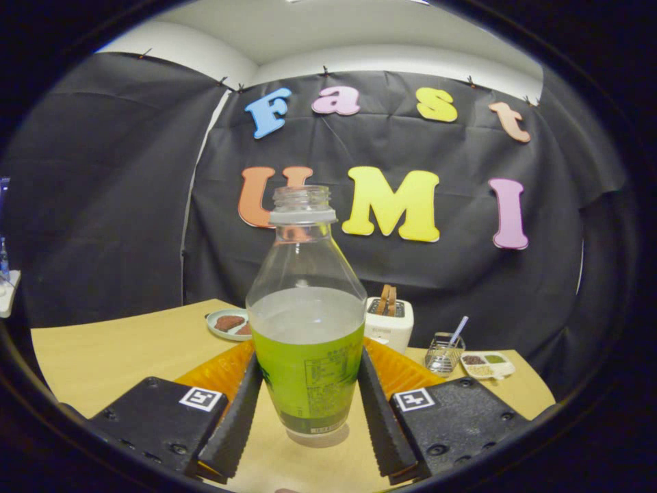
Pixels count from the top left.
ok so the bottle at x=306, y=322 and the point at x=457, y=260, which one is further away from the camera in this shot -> the point at x=457, y=260
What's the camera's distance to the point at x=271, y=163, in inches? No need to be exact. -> 34 in
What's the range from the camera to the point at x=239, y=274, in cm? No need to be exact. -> 84 cm
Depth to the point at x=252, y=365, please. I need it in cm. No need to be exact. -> 10 cm
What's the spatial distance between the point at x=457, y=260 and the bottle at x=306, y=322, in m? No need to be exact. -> 0.72 m
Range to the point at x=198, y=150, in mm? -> 924 mm
